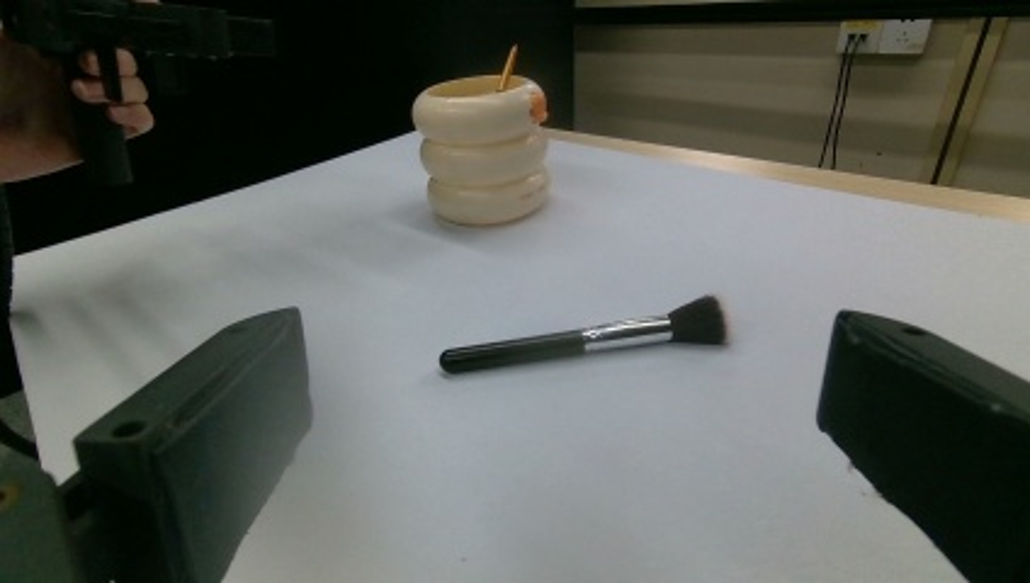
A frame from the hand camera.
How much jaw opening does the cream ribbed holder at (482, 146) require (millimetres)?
Roughly 95 millimetres

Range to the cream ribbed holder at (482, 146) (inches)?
Roughly 15.1 inches

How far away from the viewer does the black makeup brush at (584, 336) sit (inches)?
Roughly 10.6 inches

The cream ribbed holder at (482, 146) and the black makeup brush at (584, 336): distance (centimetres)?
Roughly 18.0 centimetres

